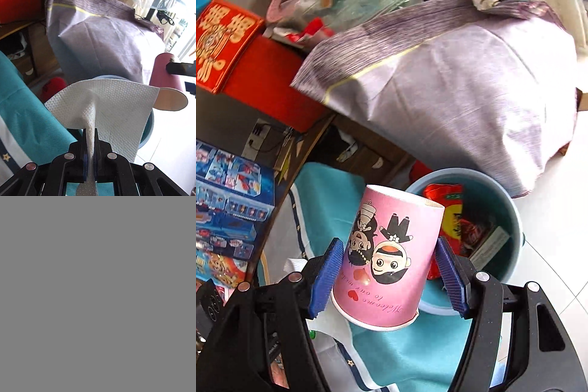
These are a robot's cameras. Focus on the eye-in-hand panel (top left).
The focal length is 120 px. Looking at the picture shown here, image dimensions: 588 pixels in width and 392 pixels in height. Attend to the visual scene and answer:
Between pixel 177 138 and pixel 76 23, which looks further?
pixel 177 138

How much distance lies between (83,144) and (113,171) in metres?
0.033

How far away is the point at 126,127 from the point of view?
0.434 feet

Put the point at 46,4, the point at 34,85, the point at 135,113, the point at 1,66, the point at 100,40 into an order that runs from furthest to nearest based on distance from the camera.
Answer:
the point at 34,85 → the point at 100,40 → the point at 46,4 → the point at 1,66 → the point at 135,113

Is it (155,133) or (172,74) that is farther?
(155,133)

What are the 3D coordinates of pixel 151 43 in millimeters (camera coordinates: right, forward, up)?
(247, 468, 245)

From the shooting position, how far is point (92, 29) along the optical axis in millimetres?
396

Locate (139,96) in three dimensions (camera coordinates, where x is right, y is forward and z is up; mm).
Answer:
(47, 132, 1)

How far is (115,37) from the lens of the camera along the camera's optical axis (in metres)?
0.400

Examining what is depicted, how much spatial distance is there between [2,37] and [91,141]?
0.436 metres

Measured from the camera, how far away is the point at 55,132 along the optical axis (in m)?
0.199

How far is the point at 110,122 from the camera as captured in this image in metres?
0.134

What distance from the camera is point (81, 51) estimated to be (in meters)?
0.393

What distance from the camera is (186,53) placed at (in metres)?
1.238

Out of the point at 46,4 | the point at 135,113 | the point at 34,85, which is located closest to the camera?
the point at 135,113

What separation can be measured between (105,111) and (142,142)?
8.17 inches

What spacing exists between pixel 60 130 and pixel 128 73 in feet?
0.909

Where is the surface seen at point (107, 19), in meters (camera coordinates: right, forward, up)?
(0.048, 0.450, 0.346)

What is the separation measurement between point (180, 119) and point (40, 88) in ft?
3.896

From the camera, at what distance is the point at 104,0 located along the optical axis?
0.418 m

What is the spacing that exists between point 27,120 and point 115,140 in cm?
16.5

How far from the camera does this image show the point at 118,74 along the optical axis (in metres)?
0.388

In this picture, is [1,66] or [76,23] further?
[76,23]
